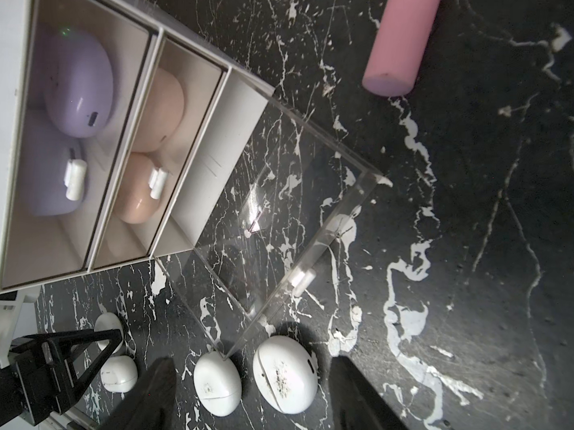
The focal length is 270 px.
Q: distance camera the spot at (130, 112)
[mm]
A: I'd estimate 131 mm.
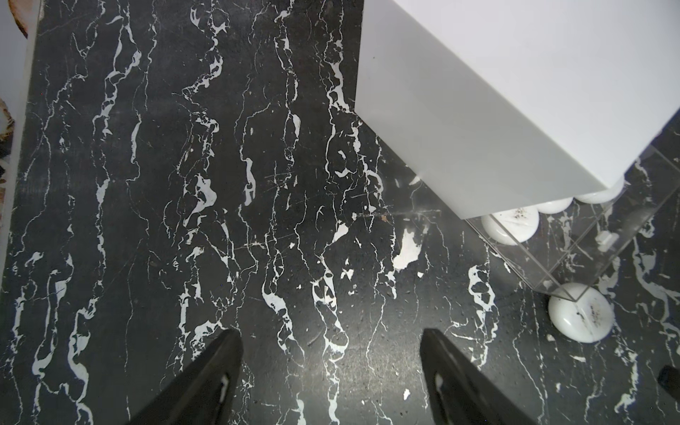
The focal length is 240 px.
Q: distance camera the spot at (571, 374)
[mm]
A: I'd estimate 235 mm.
